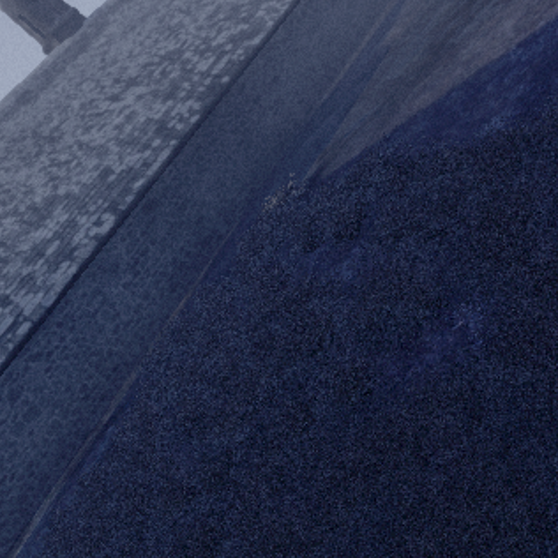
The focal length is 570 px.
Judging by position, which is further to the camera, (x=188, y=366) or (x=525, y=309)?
(x=188, y=366)

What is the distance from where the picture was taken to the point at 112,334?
50.1 feet

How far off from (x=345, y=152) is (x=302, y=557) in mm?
10037

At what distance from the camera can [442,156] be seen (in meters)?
6.93

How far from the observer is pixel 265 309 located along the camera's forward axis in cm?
824

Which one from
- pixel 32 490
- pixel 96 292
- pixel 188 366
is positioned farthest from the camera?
pixel 96 292

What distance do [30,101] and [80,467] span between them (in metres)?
15.2

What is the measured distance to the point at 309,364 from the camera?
6.05m

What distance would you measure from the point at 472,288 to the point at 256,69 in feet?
56.5

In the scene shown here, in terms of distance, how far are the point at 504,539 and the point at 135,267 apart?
14.4 meters

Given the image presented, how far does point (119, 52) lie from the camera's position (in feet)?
73.5

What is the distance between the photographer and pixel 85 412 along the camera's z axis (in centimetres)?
1438

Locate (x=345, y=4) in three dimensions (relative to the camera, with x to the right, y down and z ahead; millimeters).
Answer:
(2395, -10404, 23051)

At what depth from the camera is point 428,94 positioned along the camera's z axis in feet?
35.1

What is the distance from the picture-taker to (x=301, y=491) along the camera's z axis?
4311 millimetres

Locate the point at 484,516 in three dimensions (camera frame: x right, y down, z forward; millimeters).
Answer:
(1065, 1254, 2971)

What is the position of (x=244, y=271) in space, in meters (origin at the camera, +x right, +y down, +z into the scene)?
(-0.70, -0.11, 10.81)

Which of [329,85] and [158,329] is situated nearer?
[158,329]

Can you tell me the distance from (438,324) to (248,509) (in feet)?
7.86

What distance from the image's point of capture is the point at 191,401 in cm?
812

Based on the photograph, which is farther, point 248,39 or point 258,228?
point 248,39

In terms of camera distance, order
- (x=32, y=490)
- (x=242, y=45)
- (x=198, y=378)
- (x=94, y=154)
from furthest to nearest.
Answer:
(x=242, y=45)
(x=94, y=154)
(x=32, y=490)
(x=198, y=378)

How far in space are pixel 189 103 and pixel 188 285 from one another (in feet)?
20.5
